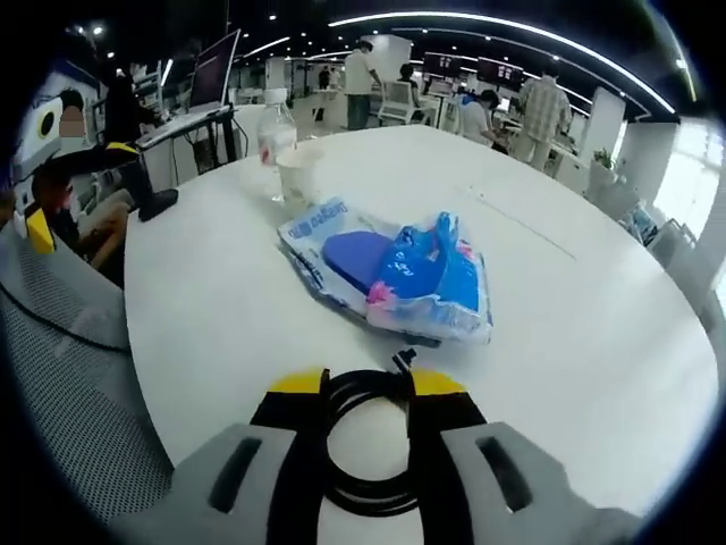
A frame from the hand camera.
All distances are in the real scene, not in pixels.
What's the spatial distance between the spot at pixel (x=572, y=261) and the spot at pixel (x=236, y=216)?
Straight line: 516 mm.
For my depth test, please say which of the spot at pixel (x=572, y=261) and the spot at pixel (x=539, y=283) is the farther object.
The spot at pixel (x=572, y=261), by depth.
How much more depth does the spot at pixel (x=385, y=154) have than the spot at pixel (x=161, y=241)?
Roughly 221 mm farther from the camera.
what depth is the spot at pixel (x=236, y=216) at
262 mm or so.
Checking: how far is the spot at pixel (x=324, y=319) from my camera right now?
Roughly 188 mm.
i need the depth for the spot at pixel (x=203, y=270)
201 mm or so.
